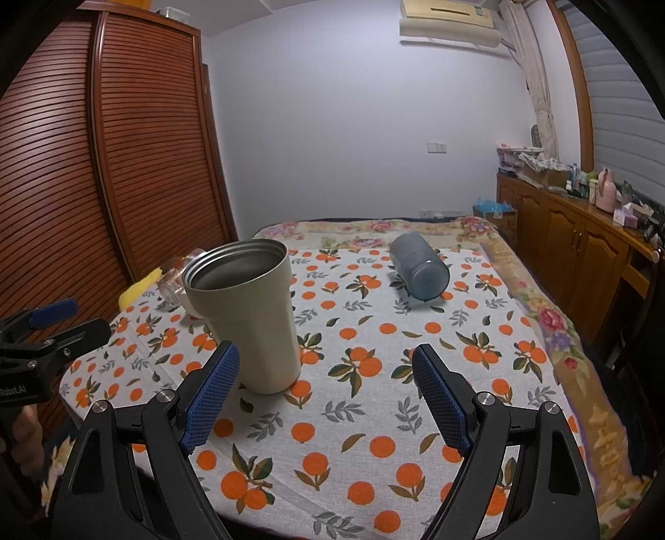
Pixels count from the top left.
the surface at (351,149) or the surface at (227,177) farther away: The surface at (227,177)
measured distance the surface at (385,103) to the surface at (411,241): 1.96 m
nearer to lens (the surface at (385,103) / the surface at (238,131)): The surface at (385,103)
